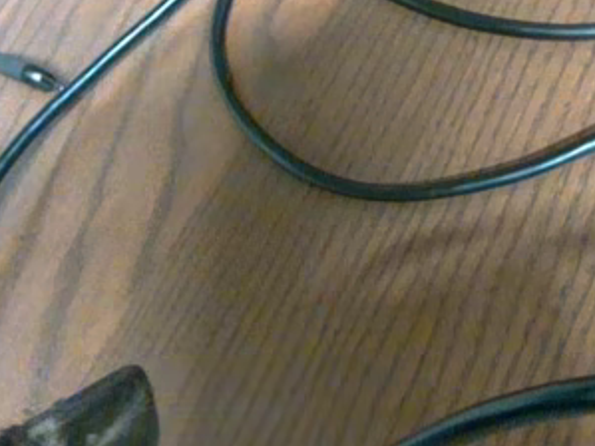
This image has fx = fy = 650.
<question>Tell which is farther away: pixel <64, 233> or pixel <508, 6>.
1: pixel <64, 233>
2: pixel <508, 6></question>
<answer>1</answer>
<question>Estimate the distance between the camera and pixel <480, 2>.
1: 7 inches
2: 11 inches
3: 17 inches
4: 26 inches</question>
<answer>1</answer>
<question>how far apart pixel <494, 315> and pixel <64, 233>
1: 17 inches
2: 10 inches
3: 5 inches
4: 3 inches</question>
<answer>3</answer>
<question>Check whether the distance from the camera to pixel <2, 357> is below 20 inches.
1: No
2: Yes</question>
<answer>2</answer>
<question>What is the depth value of pixel <468, 373>?
1: 22 inches
2: 6 inches
3: 12 inches</question>
<answer>2</answer>
<question>From the camera, how far is pixel <566, 86>?
1: 3 inches
2: 6 inches
3: 14 inches</question>
<answer>2</answer>
<question>the depth at pixel <494, 315>?
1: 6 inches
2: 3 inches</question>
<answer>1</answer>
